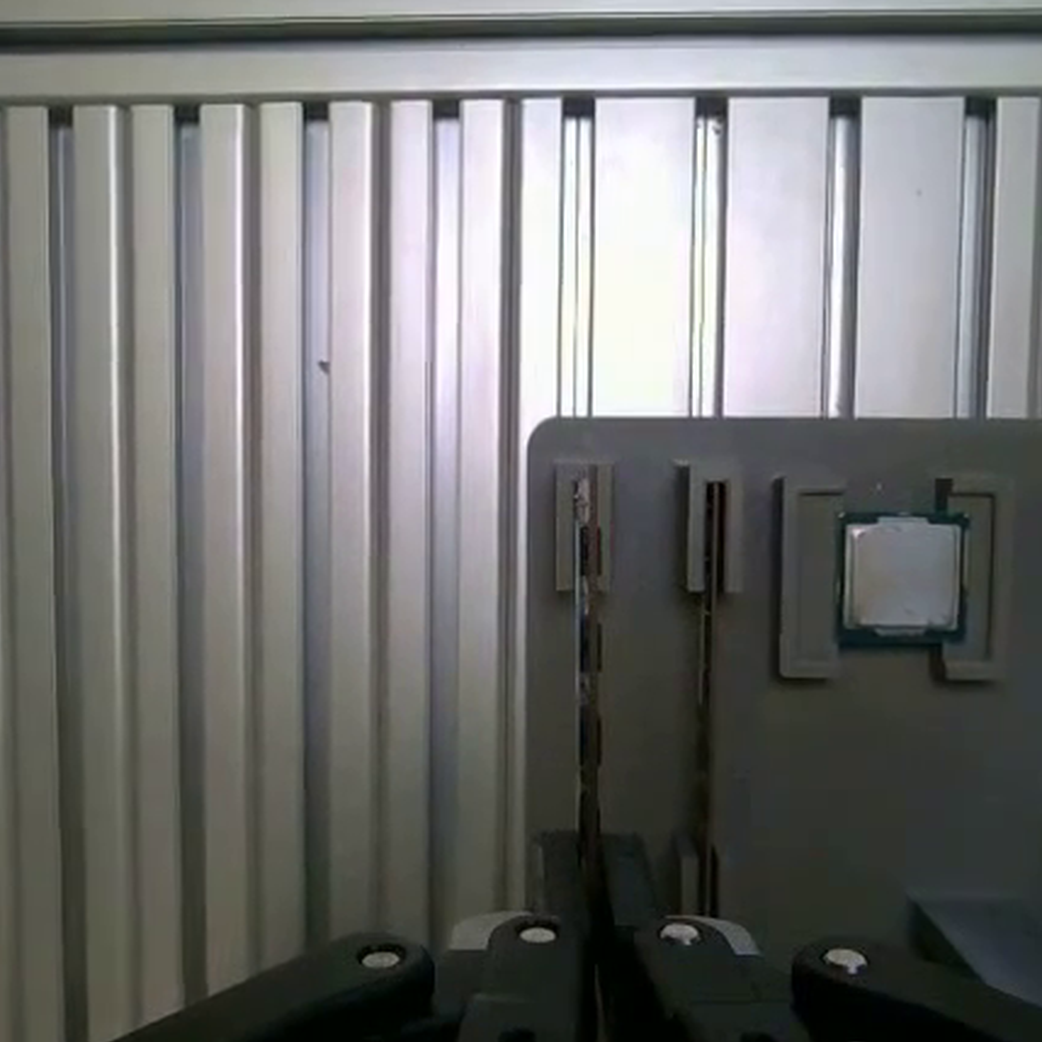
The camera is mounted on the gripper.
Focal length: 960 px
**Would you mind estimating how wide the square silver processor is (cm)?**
3.3

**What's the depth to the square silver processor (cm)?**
26.9

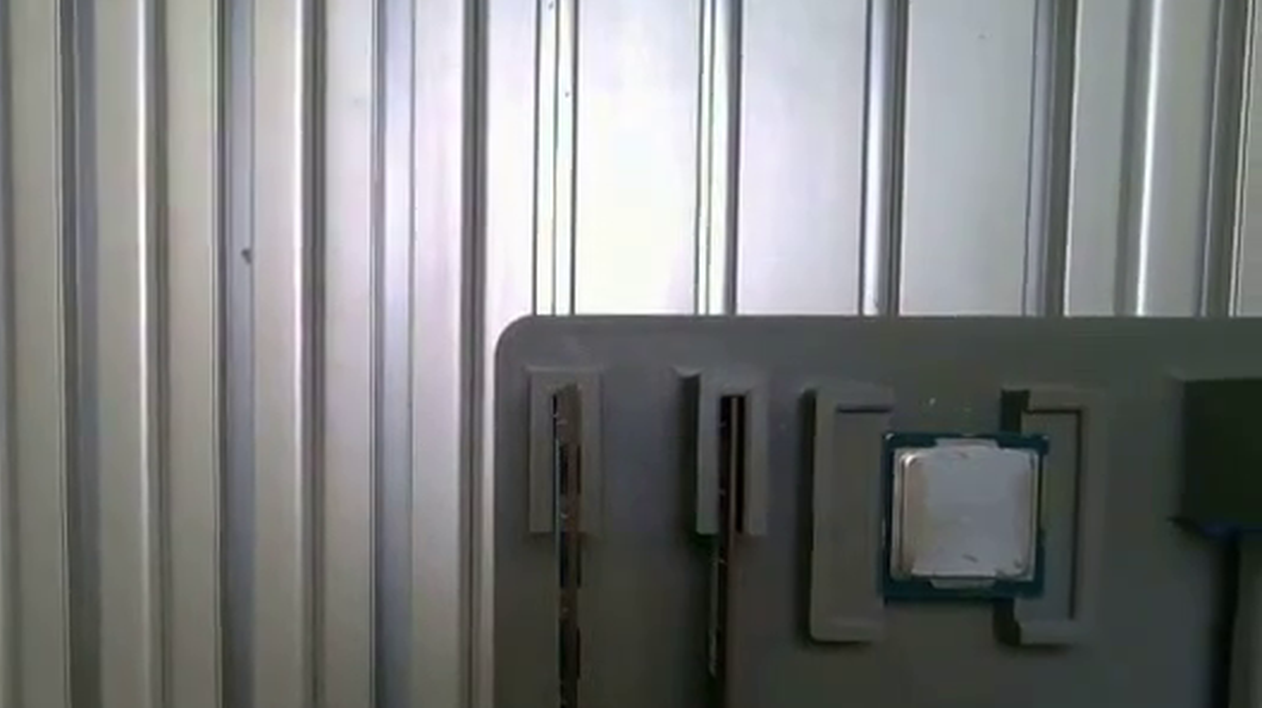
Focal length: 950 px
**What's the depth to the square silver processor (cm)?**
20.9

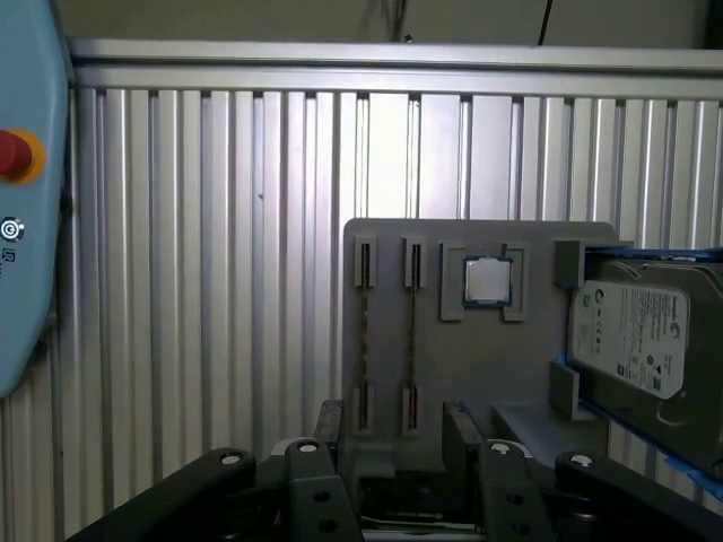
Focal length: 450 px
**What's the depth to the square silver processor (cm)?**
32.6

